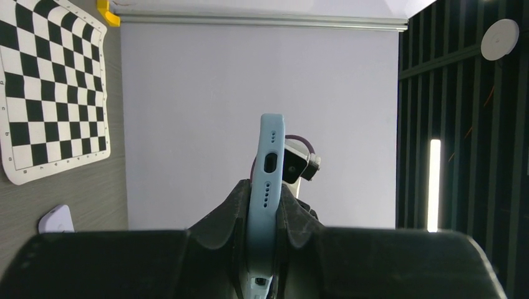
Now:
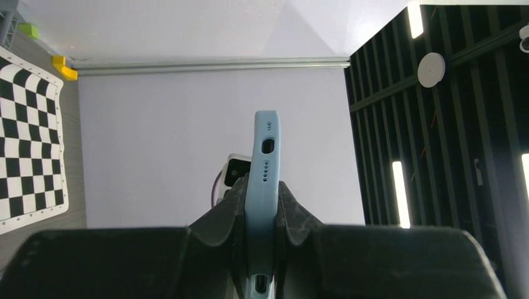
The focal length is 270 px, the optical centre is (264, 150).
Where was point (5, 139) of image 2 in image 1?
[55, 83]
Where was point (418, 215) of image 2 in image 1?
[449, 200]
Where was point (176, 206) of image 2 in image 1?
[209, 163]
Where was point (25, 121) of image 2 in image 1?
[72, 66]
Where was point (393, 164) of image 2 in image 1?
[432, 141]
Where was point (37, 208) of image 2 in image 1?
[84, 153]
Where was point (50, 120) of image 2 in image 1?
[95, 67]
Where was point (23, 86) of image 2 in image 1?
[70, 30]
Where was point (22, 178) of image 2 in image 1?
[70, 123]
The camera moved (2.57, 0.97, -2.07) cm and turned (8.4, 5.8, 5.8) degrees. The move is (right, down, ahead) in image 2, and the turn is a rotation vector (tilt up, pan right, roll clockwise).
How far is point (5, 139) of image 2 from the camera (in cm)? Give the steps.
In image 1: (55, 83)
Lens distortion: small
With the camera's turn undone = (55, 83) rotated by (-8.4, -5.8, -5.8) degrees = (8, 144)
Shift in y = 144 - 139 = 5 px, too small to triangulate
Estimated depth ~ 49.5 cm
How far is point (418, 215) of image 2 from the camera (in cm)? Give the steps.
In image 1: (449, 200)
Lens distortion: small
With the camera's turn undone = (449, 200) rotated by (-8.4, -5.8, -5.8) degrees = (422, 220)
Shift in y = 220 - 215 = 5 px, too small to triangulate
Estimated depth ~ 222.8 cm
